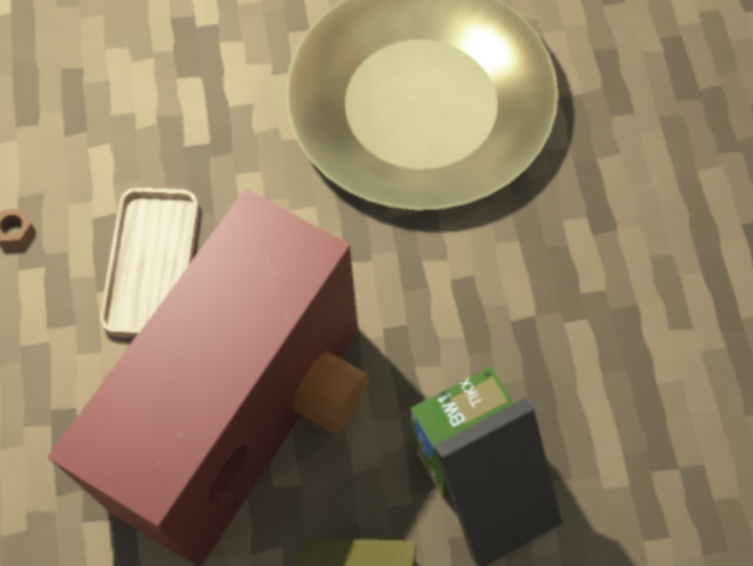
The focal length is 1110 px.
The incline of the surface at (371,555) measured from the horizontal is 40°.
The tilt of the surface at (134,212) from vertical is 90°.
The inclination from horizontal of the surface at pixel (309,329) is 90°.
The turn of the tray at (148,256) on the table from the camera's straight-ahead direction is 7°.
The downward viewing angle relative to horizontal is 66°.
